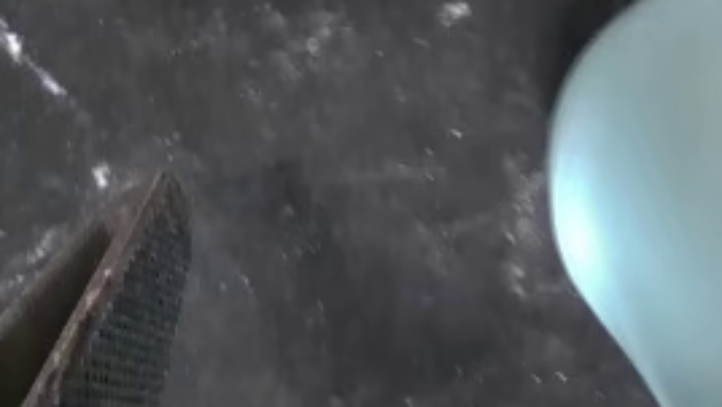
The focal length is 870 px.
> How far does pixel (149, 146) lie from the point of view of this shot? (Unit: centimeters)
16 centimeters
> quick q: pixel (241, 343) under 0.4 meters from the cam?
yes
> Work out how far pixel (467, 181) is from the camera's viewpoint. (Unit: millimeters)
170 millimeters
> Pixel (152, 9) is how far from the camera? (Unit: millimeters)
153 millimeters
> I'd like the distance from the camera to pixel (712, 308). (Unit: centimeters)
9 centimeters
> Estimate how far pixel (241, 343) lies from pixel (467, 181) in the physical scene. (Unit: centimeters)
6 centimeters
